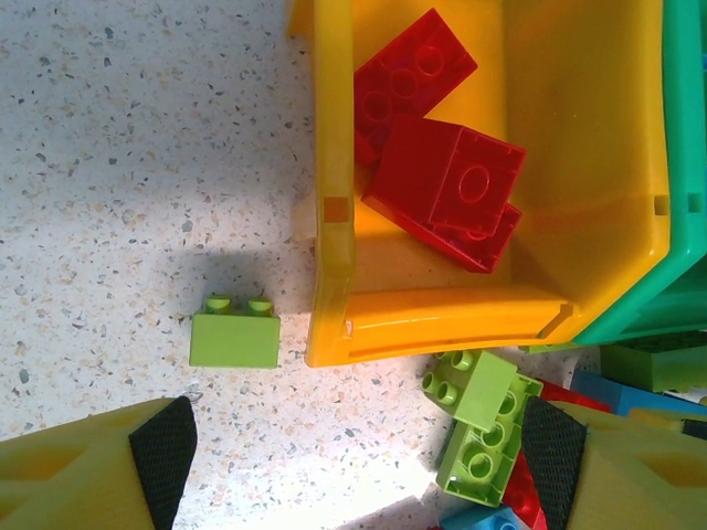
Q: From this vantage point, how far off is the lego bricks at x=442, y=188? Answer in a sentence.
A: I'd say 14 cm.
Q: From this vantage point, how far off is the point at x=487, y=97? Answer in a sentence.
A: I'd say 21 cm.
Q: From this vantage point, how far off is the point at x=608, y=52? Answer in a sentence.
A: I'd say 16 cm.
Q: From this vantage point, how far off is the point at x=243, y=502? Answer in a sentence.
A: I'd say 19 cm.
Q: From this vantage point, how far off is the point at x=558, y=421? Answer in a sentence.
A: I'd say 8 cm.
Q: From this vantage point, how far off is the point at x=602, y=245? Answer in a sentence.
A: I'd say 16 cm.
